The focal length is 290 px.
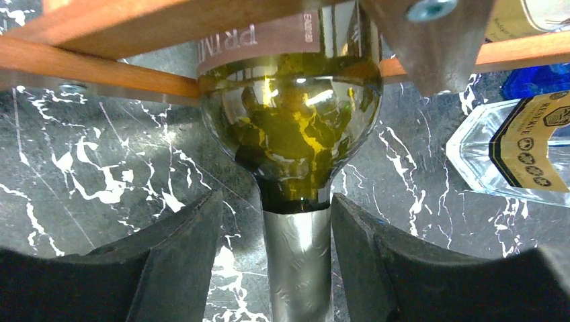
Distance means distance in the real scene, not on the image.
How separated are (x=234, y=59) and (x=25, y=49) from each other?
5.5 cm

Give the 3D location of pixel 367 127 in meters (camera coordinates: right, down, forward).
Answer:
(0.033, -0.014, 0.110)

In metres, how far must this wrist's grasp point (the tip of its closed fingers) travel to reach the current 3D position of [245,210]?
0.056

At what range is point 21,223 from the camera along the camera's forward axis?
0.161 meters

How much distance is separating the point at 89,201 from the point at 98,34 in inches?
5.06

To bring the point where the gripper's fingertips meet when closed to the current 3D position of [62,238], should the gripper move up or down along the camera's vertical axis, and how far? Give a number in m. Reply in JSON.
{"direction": "down", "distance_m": 0.026}

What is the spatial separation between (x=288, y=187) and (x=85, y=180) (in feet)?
0.437

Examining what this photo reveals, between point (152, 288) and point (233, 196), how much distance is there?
127 millimetres

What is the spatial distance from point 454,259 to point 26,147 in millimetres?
207

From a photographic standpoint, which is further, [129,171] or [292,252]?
[129,171]

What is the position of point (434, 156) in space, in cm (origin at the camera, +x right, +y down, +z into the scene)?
(13.1, -0.6, 24.5)

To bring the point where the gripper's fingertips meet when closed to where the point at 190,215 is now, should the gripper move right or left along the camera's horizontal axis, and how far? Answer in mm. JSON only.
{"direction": "left", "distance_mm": 30}

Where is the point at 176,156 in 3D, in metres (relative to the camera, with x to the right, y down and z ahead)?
(-0.066, -0.005, 0.184)

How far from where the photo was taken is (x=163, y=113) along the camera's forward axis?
0.594ft

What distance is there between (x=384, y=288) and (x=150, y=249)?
61 millimetres

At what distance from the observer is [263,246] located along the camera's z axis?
0.204 metres

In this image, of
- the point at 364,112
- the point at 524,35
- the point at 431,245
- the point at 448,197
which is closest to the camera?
the point at 431,245

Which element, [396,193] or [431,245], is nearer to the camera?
[431,245]

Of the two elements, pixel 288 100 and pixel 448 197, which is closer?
pixel 288 100

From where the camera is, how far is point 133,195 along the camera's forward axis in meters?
0.178

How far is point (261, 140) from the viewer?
0.099 metres

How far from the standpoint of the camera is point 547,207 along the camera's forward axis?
0.950 feet

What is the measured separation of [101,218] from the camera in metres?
0.173

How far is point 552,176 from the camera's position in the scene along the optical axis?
0.592ft

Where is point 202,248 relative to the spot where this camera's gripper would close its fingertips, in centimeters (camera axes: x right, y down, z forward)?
(-2.8, 1.6, -3.6)

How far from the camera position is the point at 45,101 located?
162mm

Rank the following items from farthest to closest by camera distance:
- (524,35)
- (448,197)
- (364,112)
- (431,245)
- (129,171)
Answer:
1. (448,197)
2. (524,35)
3. (129,171)
4. (364,112)
5. (431,245)
